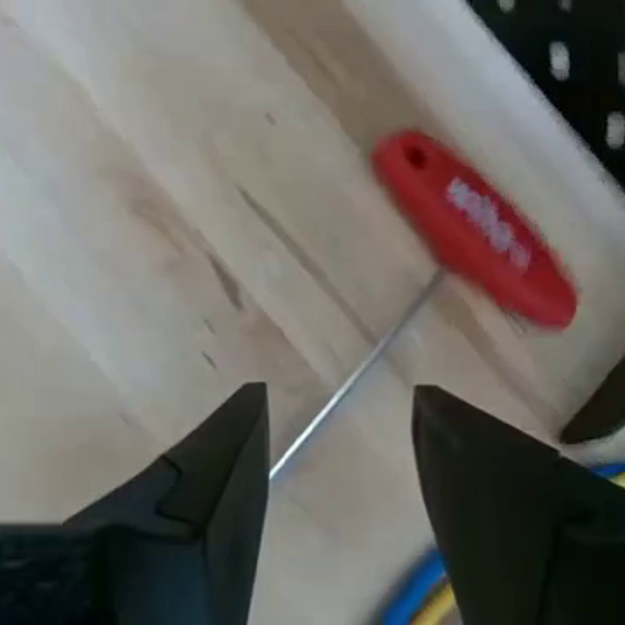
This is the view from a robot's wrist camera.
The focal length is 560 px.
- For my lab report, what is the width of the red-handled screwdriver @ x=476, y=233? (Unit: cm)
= 2.5
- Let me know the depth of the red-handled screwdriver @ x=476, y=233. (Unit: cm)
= 15.5
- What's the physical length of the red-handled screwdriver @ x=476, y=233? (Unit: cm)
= 7.7
